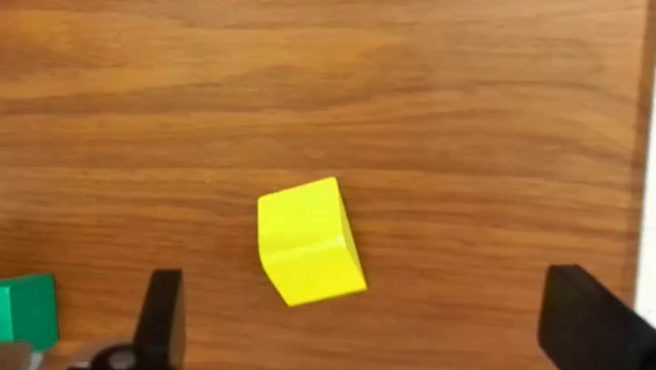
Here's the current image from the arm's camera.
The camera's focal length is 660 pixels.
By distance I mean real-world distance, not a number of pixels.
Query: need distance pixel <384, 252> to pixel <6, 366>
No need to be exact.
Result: Approx. 6 inches
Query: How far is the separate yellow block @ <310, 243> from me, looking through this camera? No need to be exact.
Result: Approx. 8 inches
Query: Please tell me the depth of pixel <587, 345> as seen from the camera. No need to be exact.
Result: Approx. 6 inches
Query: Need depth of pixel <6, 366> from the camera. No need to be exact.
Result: Approx. 4 inches
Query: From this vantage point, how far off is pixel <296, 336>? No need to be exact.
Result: Approx. 10 inches
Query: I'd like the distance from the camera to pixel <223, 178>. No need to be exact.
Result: Approx. 10 inches
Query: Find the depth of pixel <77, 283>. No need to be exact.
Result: Approx. 10 inches
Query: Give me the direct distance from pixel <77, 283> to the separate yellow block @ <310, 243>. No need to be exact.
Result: Approx. 4 inches
